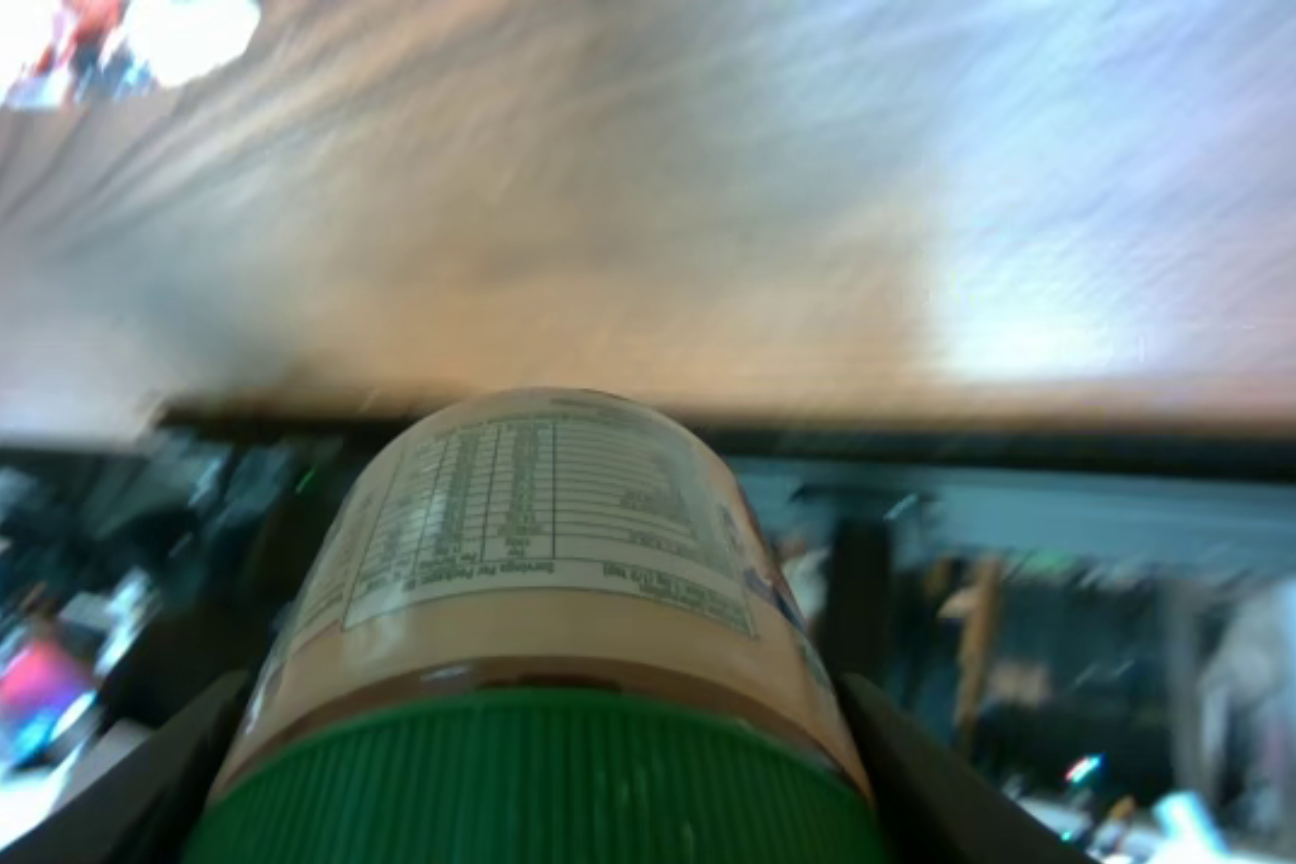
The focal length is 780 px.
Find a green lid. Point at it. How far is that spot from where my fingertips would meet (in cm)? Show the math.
Where the fingertips would meet: at (565, 717), depth ~ 9.5 cm
Green lid: at (517, 775), depth ~ 5.7 cm
Forward = object depth - fingertip depth = 5.7 - 9.5 = -3.8 cm
Right of the fingertips ~ -0.3 cm
Down from the fingertips ~ -1.0 cm
Total distance = sqrt(forward**2 + right**2 + down**2) = sqrt((-3.8)**2 + (-0.3)**2 + (-1.0)**2) = 3.9 cm
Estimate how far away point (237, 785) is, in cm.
6.7
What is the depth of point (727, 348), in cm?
24.7
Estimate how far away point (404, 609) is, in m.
0.072
